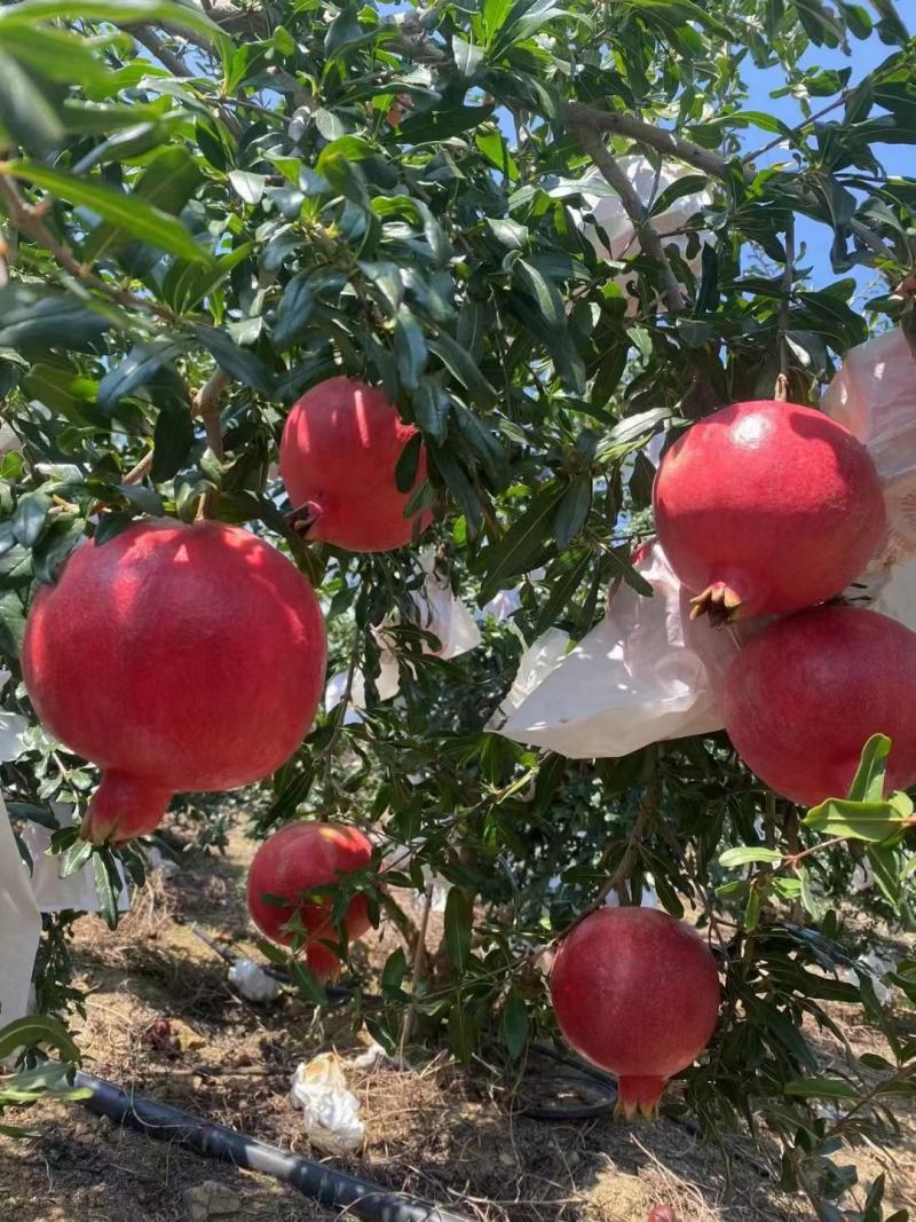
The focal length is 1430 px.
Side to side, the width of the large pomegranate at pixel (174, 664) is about 10.1 cm.
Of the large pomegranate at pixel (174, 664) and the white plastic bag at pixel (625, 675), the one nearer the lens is the large pomegranate.
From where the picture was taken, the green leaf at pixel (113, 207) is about 38.3 cm away.
